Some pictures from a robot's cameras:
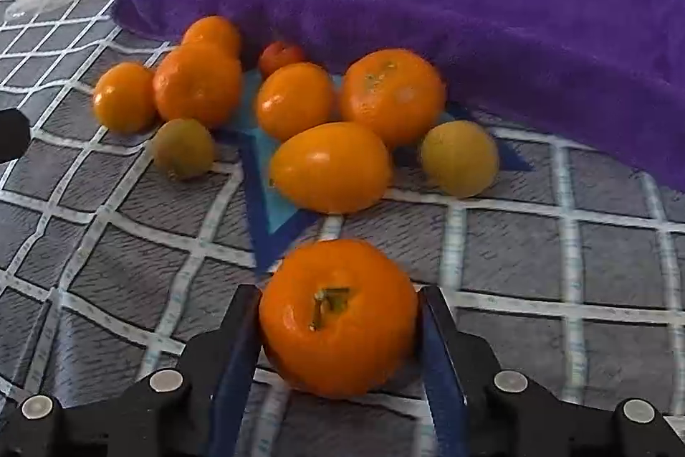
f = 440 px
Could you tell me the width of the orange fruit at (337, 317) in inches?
1.4 in or so.
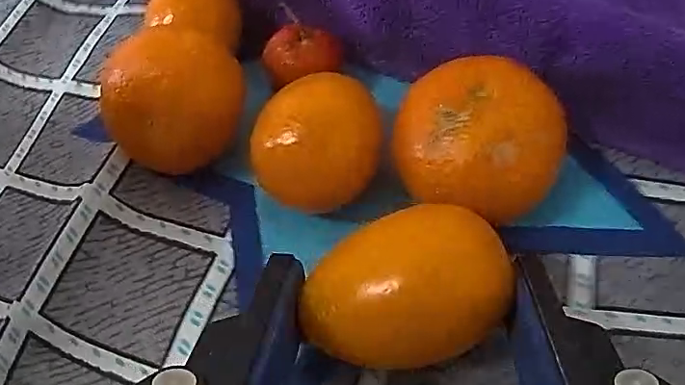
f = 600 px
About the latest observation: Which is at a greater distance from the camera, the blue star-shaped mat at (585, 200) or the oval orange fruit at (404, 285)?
The blue star-shaped mat is deeper.
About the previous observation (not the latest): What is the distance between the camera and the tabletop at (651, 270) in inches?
Roughly 5.0 in.
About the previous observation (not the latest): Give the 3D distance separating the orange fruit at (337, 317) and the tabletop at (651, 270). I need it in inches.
It comes to 4.7 in.
